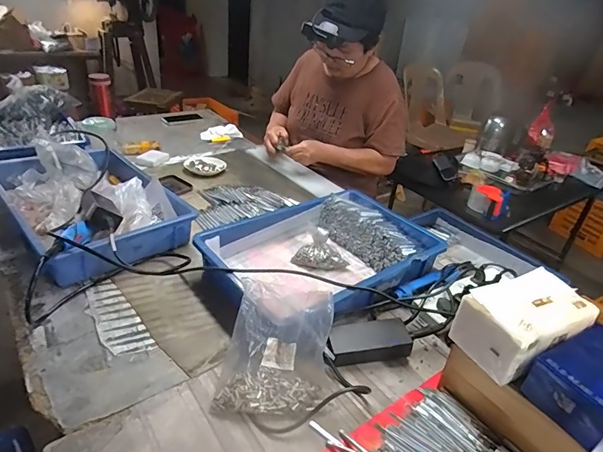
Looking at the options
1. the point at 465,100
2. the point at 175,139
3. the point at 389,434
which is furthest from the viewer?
the point at 465,100

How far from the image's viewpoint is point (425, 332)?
667mm

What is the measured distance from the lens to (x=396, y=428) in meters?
0.507

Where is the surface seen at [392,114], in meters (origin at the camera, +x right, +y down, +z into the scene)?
(0.254, -0.311, 1.135)

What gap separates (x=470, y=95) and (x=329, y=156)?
1.913 m

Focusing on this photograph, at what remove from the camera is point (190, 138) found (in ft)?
4.408

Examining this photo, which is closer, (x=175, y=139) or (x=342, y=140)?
(x=342, y=140)

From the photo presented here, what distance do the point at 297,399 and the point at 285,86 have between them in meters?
1.034

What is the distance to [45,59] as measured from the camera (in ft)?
6.986

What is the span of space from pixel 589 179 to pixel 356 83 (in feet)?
3.779

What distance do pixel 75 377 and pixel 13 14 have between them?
2.346m

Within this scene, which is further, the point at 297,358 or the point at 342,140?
the point at 342,140

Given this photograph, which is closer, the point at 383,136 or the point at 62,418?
the point at 62,418

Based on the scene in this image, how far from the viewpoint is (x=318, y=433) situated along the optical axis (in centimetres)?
53.1

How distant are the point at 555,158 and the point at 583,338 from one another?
4.962 feet

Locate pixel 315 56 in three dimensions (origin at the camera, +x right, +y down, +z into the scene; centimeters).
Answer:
(4.3, -50.7, 122.5)

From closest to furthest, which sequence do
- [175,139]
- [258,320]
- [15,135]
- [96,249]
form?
[258,320], [96,249], [15,135], [175,139]

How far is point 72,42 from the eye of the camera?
2291 mm

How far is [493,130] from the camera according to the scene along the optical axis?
5.704 ft

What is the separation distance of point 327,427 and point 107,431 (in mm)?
277

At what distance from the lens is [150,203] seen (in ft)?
2.956

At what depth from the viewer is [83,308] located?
0.675 metres

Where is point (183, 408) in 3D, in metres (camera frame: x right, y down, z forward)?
(-0.158, 0.242, 0.544)
